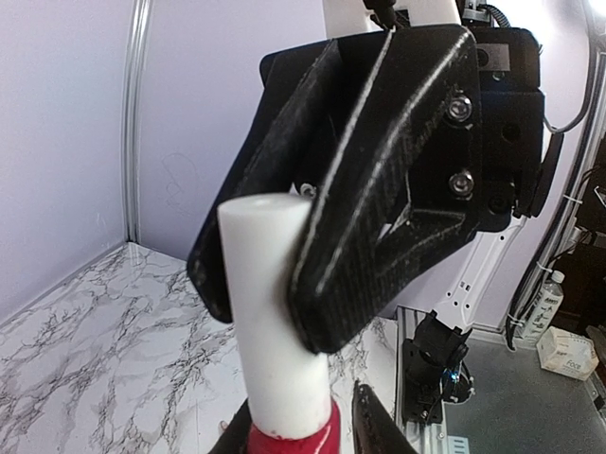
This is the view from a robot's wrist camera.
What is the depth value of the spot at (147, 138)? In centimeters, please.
69.6 cm
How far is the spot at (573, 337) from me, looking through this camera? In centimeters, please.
53.6 cm
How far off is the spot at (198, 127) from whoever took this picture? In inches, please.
25.9 in
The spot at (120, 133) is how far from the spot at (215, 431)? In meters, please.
0.692 m
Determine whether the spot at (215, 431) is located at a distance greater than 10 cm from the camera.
yes
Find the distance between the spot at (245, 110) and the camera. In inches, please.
24.5 in
